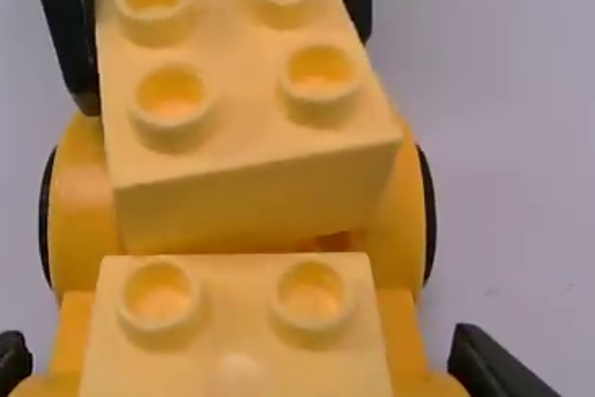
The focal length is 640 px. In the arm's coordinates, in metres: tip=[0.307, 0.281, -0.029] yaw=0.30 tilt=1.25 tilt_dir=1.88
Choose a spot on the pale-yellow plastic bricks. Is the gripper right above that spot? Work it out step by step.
Pale-yellow plastic bricks: pixel (239, 378)
Spot straight below the gripper: (242, 366)
Gap right in the picture ≈ 0.001 m
Gap up in the picture ≈ -0.014 m
Picture right, in the arm's axes = (cos(yaw), sin(yaw)) = (cos(0.30), sin(0.30)) = (0.955, 0.296)
Picture up, in the arm's axes = (-sin(yaw), cos(yaw)) = (-0.296, 0.955)
Move = gap right · picture right + gap up · picture up = 0.001 · (0.955, 0.296) + (-0.014) · (-0.296, 0.955) = (0.005, -0.013) m
Target = tip + move = (0.307, 0.281) + (0.005, -0.013) = (0.312, 0.268) m
Length of the move = √(0.005² + (-0.013)²) = 0.014 m
Lined up (within 0.02 m)? 0.014 < 0.02, so yes
